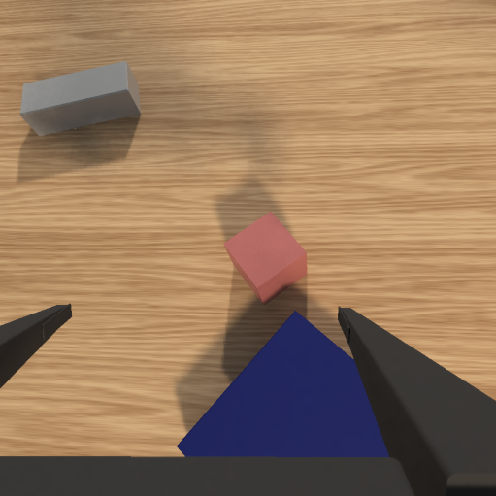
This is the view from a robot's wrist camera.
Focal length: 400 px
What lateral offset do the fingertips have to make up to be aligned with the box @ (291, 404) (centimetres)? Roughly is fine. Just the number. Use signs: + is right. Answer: 4
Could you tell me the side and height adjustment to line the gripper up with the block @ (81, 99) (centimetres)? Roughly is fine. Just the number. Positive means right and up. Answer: (-12, 10)
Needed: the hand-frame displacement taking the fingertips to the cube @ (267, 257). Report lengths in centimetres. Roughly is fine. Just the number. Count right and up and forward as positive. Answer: (3, 0, 7)
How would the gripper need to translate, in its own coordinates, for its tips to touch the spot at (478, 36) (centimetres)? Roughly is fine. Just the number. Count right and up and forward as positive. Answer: (21, 16, 21)
